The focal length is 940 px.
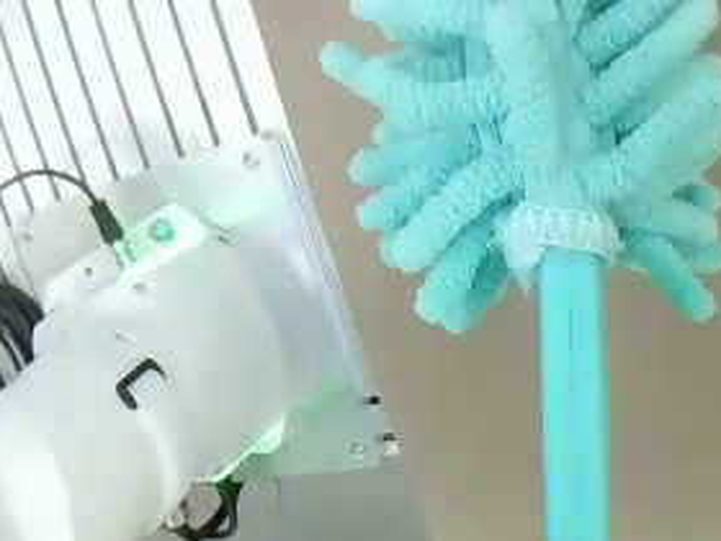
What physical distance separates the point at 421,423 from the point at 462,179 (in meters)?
0.34

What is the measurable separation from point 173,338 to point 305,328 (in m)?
0.09

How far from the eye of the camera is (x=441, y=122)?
5.59 inches

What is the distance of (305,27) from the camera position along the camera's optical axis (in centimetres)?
41.4

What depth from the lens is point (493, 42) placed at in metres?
0.13

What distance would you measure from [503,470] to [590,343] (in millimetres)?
343

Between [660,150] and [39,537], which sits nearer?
[660,150]

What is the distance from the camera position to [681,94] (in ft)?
0.44

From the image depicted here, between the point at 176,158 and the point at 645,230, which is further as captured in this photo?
the point at 176,158

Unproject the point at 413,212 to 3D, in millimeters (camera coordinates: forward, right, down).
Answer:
(145, 8, -9)

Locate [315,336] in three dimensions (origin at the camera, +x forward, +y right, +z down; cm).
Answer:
(55.4, -2.7, 3.8)

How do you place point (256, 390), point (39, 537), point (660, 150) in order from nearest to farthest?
point (660, 150) → point (39, 537) → point (256, 390)

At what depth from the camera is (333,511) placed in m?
1.45

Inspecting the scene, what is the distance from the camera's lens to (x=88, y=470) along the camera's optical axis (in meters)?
0.41

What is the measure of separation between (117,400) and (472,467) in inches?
7.03

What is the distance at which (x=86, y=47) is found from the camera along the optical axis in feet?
1.80

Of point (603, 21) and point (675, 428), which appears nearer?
point (603, 21)

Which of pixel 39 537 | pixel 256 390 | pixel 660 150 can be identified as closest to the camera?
pixel 660 150

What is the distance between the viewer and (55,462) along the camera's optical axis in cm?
39.3

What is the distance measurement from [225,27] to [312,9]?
11.0 cm

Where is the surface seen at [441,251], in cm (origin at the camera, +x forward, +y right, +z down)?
(14.4, 1.2, -0.3)

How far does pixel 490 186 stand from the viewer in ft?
0.45

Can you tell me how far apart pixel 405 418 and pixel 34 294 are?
30.4cm
